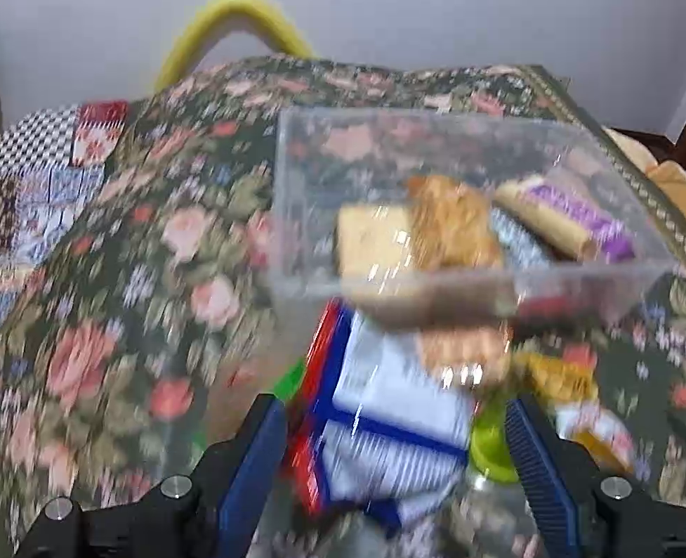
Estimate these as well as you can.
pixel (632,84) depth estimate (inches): 60.4
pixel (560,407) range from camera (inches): 7.6
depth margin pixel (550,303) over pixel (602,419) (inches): 2.3
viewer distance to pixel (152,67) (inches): 47.2
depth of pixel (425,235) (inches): 9.7
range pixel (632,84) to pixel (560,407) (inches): 81.3
